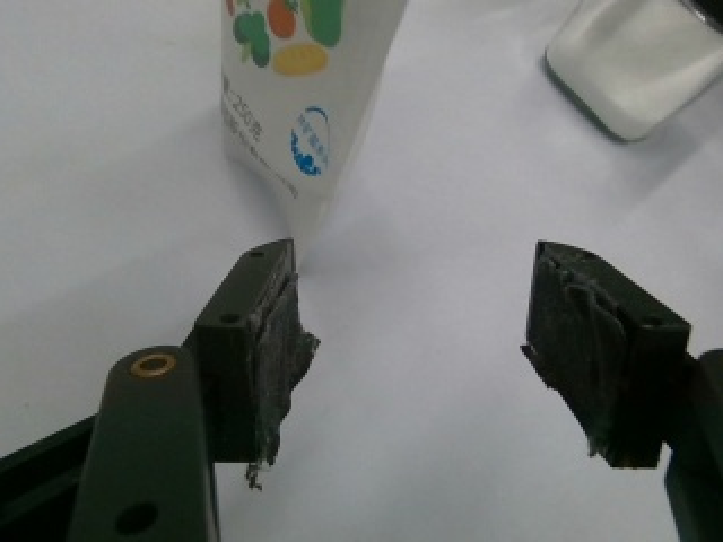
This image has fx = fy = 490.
what depth is the spot at (398, 506) at -> 0.138 metres.
The spot at (68, 312) is how far from the camera? -> 0.134 metres.
Not the pixel distance, the real one: how far is the spot at (398, 506) from the spot at (267, 213)? -> 0.101 metres.
Find the depth of the spot at (14, 500). -> 0.062 metres.
How far is the spot at (14, 129) from me, looking through this camera? -> 0.154 metres.
